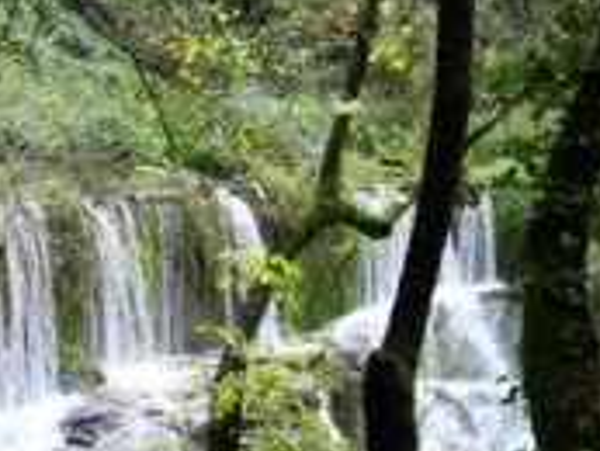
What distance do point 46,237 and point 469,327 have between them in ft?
16.7

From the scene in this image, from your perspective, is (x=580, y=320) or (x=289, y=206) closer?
(x=580, y=320)

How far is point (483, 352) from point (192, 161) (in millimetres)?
3701

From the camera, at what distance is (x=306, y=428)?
325 inches

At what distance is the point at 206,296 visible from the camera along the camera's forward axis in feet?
54.1

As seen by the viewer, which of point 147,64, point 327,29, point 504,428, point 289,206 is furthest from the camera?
point 289,206

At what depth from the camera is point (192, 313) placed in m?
16.4

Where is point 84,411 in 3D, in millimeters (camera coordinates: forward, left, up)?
(14140, 1886, -1633)

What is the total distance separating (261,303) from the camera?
9.16 metres

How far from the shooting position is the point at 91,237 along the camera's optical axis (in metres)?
15.4

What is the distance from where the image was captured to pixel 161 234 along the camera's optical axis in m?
16.2

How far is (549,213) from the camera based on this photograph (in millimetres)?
6541

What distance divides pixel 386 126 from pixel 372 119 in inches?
97.1

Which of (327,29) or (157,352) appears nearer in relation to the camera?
(327,29)

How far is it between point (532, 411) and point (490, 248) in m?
13.2

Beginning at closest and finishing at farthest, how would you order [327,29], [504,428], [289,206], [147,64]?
[147,64]
[327,29]
[504,428]
[289,206]

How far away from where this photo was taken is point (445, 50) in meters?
3.33

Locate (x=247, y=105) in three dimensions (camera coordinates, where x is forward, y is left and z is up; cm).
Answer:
(1574, 51, 115)

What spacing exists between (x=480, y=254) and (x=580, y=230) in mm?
13331

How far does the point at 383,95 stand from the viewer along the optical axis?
15.8 m

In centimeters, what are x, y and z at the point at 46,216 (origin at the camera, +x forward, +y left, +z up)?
(1510, 237, 8)

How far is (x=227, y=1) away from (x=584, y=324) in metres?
14.0

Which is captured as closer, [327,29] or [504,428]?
[327,29]
